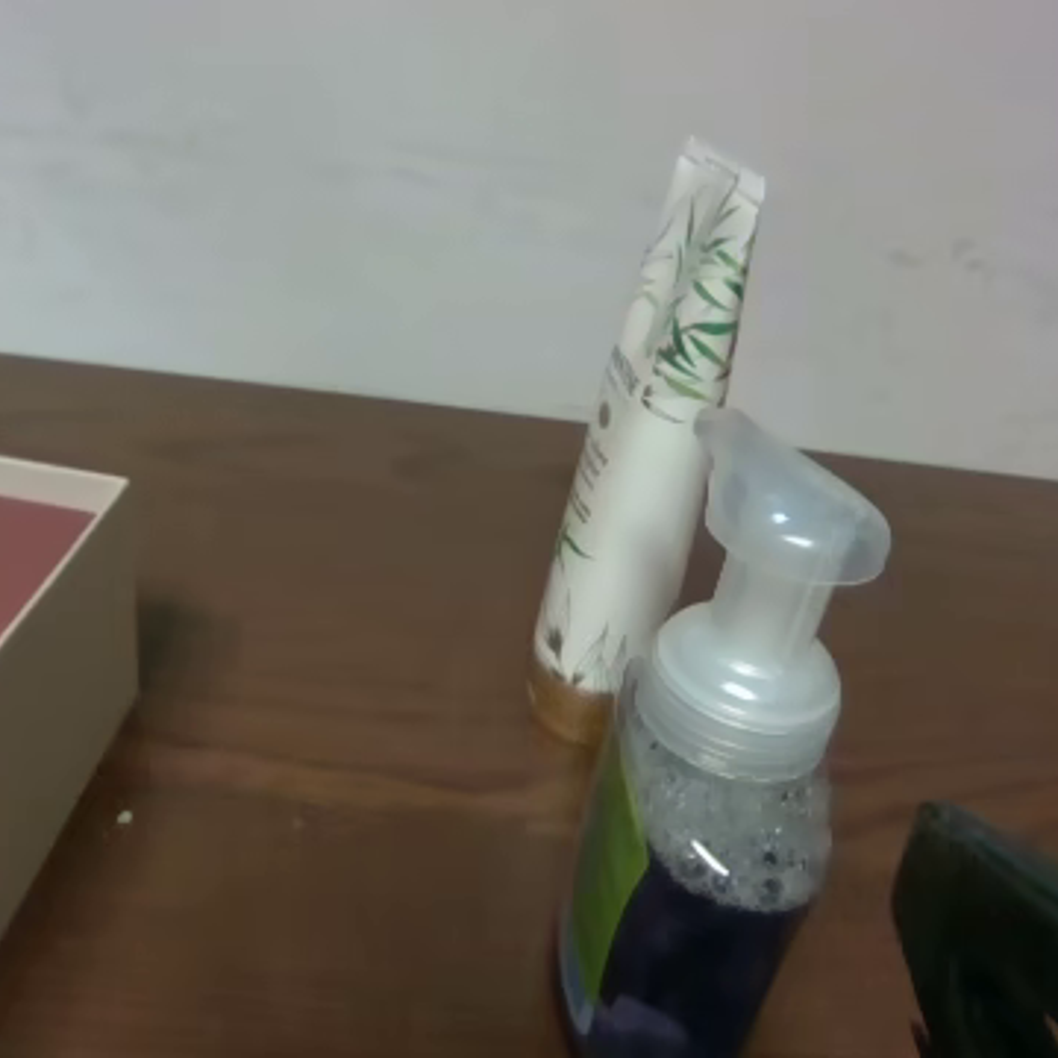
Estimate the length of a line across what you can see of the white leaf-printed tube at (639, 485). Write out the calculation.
True size ≈ 20.4 cm
Endpoints: (569, 739), (730, 162)
Size in pixels = √((730 − 569)² + (739 − 162)²) = 599 px
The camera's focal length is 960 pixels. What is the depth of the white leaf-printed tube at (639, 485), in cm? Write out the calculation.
Distance = focal length × true size ÷ size in pixels = 960 × 20.4 ÷ 599 = 32.7 cm
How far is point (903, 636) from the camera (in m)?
0.445
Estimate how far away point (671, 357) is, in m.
0.284
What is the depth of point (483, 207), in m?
0.544
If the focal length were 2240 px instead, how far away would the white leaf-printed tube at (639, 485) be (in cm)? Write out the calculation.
Distance = focal length × true size ÷ size in pixels = 2240 × 20.4 ÷ 599 = 76.3 cm
